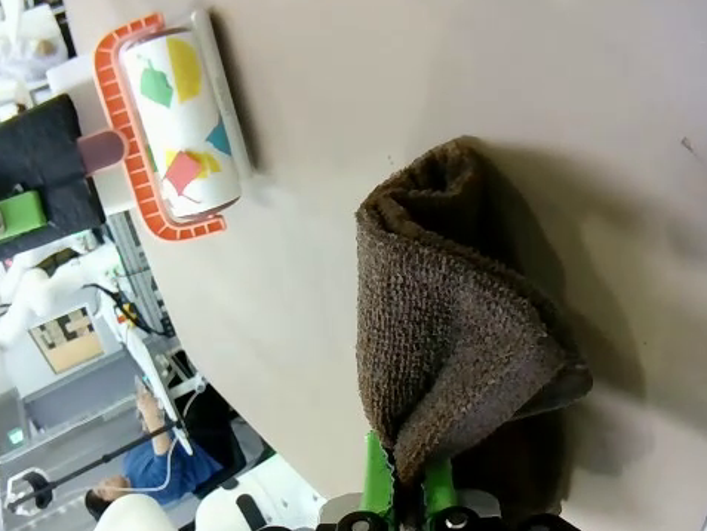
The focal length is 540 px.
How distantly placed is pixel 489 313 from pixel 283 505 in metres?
0.68

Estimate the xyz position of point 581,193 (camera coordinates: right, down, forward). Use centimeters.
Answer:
(6.7, -2.2, 14.9)

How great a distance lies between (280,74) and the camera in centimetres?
25.7

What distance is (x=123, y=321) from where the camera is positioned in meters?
2.11

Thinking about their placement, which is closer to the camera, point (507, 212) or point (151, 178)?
point (507, 212)

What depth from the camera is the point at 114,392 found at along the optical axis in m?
4.82

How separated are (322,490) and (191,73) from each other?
15.80 inches

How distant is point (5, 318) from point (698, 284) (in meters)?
2.06

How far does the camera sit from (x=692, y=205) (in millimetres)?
121

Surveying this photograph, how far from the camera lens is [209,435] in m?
2.46

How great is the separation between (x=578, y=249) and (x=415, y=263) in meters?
0.07

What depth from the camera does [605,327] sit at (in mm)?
159

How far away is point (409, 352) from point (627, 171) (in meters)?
0.08

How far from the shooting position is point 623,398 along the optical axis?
16.2cm

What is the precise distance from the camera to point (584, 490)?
0.19 m

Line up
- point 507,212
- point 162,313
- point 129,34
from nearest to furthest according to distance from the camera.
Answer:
point 507,212 → point 129,34 → point 162,313

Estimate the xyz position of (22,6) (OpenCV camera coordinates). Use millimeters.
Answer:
(-784, -656, 1043)

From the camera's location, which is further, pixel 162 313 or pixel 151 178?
pixel 162 313

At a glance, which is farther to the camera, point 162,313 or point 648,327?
point 162,313

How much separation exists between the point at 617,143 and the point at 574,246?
37 millimetres

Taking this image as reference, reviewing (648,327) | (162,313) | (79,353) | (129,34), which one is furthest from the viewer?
(79,353)

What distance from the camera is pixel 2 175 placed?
0.27 m

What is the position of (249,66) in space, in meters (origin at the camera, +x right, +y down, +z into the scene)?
(-0.054, -0.109, 0.277)
